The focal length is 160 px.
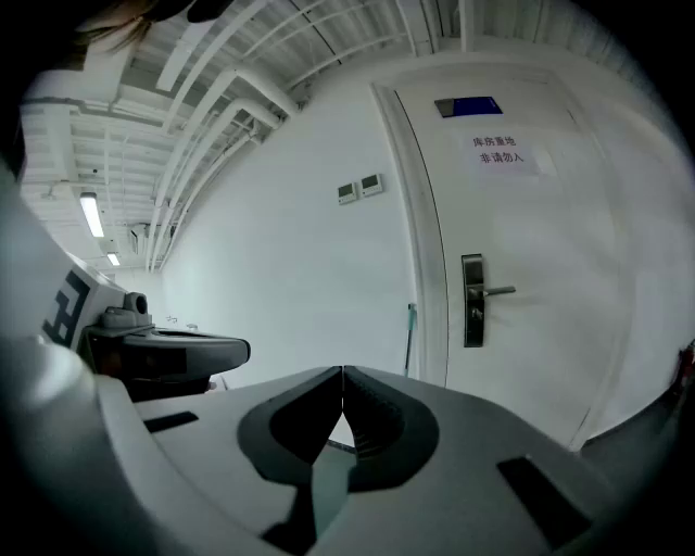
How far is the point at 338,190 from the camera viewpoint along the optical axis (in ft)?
2.287

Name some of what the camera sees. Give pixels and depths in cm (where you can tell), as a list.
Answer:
- mop (408, 342): 59.1 cm
- door (522, 229)
- wall (293, 260): 83.5 cm

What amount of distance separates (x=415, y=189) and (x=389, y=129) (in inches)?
12.48

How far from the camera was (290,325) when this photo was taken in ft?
2.896

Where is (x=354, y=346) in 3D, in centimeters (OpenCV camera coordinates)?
(3.7, 30.8, 72.1)

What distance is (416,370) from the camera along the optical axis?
592 mm

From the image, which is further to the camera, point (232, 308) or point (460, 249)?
point (232, 308)

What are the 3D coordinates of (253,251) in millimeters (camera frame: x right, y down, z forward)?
(-608, -186, 985)

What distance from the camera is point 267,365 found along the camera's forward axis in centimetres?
102.4

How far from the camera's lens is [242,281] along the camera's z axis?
3.493ft

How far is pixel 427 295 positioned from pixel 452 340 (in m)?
0.206

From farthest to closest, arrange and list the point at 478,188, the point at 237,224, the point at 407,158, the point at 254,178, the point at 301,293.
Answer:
the point at 237,224
the point at 254,178
the point at 301,293
the point at 407,158
the point at 478,188

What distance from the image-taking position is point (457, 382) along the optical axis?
1.758 ft

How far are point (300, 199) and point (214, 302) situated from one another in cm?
132.1

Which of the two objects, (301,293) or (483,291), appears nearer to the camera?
(483,291)

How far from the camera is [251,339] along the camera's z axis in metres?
1.080

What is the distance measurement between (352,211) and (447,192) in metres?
0.389

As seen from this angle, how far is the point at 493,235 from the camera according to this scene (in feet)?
1.498
